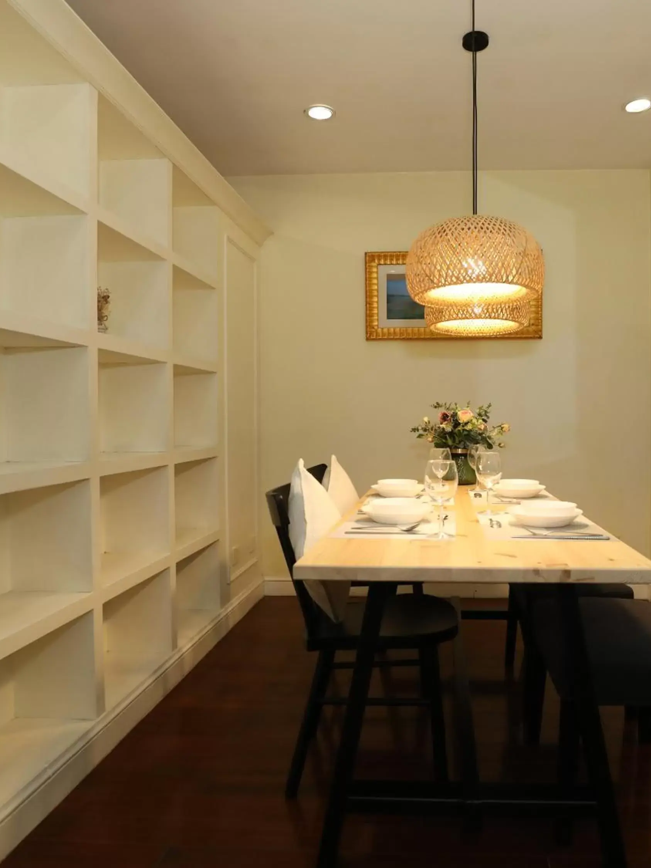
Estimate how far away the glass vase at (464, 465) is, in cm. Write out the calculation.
Opposite edges: (458, 448), (468, 485)
Actual size ≈ 18.1 cm
Size in pixels = √((468 - 458)² + (485 - 448)²) = 38 px
Focal length ≈ 600 px
Distance = focal length · actual size / size in pixels = 600 · 18.1 / 38 = 285.8 cm
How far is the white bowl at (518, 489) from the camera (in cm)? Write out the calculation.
Opposite edges: (493, 489), (544, 489)
Actual size ≈ 19.9 cm
Size in pixels = 544 - 493 = 51 px
Distance = focal length · actual size / size in pixels = 600 · 19.9 / 51 = 234.1 cm
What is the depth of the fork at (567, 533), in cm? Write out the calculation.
Opposite edges: (514, 535), (610, 537)
Actual size ≈ 26.5 cm
Size in pixels = √((610 - 514)² + (537 - 535)²) = 96 px
Distance = focal length · actual size / size in pixels = 600 · 26.5 / 96 = 165.6 cm
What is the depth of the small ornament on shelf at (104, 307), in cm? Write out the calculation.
Opposite edges: (103, 287), (103, 332)
Actual size ≈ 18.3 cm
Size in pixels = 332 - 287 = 45 px
Distance = focal length · actual size / size in pixels = 600 · 18.3 / 45 = 244.0 cm
